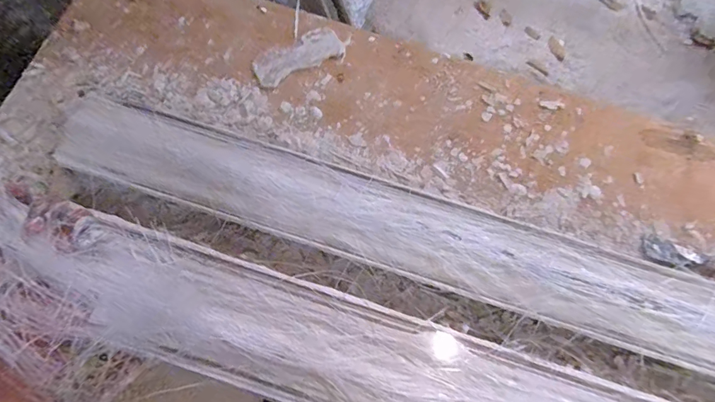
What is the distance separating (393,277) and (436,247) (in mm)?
79

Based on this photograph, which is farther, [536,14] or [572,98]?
[536,14]

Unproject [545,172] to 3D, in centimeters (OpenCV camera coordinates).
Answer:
(31.5, -4.7, 68.3)

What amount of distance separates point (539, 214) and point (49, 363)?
0.65 meters

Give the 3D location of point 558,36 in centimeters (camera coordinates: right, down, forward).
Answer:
(88.8, -72.4, 179.6)

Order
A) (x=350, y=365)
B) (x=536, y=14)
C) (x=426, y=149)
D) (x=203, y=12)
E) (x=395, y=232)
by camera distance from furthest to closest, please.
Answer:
1. (x=536, y=14)
2. (x=203, y=12)
3. (x=426, y=149)
4. (x=395, y=232)
5. (x=350, y=365)

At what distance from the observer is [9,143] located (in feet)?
2.09

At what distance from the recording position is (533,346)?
58.5cm

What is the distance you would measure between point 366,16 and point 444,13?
35.6cm

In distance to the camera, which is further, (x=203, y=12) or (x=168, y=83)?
(x=203, y=12)

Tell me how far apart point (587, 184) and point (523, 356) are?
315mm

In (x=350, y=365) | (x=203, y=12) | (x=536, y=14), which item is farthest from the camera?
(x=536, y=14)

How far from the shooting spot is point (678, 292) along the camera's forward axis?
1.887ft

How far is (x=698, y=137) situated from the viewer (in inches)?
28.27

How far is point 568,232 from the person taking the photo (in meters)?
0.65

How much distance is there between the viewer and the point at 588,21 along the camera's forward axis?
1.83m

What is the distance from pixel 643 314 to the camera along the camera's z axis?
56.6cm

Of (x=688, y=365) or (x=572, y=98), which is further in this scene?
(x=572, y=98)

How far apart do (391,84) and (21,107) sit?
0.62m

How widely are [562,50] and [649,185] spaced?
4.095 feet

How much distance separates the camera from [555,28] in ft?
5.96

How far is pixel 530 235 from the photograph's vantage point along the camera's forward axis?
1.941ft

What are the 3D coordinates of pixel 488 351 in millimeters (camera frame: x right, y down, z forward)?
(178, 204, 551)
